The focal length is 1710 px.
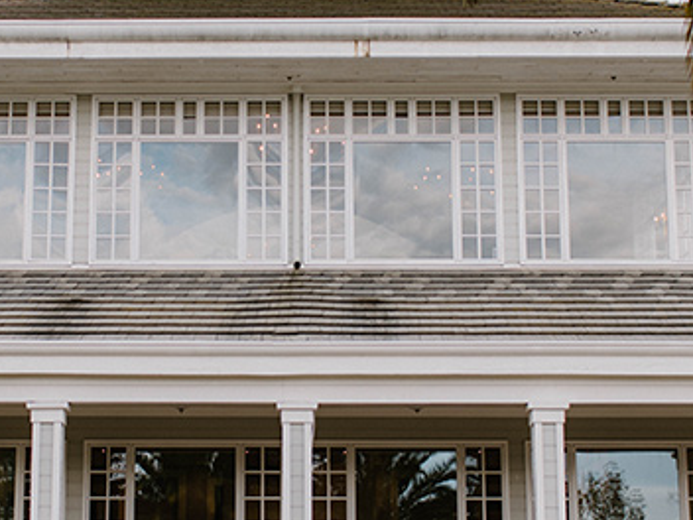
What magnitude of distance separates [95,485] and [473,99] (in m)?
6.74

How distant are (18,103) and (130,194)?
6.19ft

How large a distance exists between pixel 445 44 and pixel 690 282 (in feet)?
13.4

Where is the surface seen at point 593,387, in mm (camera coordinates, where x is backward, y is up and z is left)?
(-18747, -1384, -2689)

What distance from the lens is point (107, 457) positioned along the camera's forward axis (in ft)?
67.7

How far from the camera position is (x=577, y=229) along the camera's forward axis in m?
21.4

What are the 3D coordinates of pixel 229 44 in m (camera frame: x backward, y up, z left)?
(-20.78, 2.63, 1.43)

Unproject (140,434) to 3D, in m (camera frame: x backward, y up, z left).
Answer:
(-20.64, -2.12, 2.50)

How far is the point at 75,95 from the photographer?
21.4 m

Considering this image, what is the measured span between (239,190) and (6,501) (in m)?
4.79

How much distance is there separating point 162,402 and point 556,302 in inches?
187

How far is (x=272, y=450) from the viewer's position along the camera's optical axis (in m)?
20.9

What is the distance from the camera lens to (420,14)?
70.9 feet

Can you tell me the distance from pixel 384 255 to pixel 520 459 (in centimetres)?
301

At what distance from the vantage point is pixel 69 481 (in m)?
20.6

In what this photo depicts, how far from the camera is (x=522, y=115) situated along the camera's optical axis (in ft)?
71.0

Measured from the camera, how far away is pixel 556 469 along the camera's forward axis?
18.5 metres

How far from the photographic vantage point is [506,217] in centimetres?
2134
